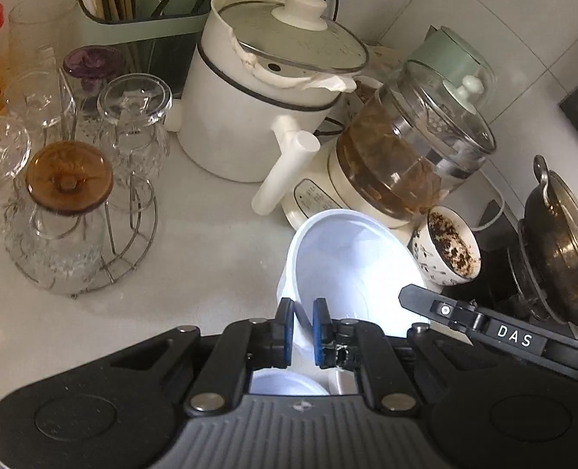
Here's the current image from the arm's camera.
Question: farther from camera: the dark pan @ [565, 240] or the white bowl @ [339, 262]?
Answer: the dark pan

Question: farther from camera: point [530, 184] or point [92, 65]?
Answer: point [530, 184]

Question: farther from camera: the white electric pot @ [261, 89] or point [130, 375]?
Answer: the white electric pot @ [261, 89]

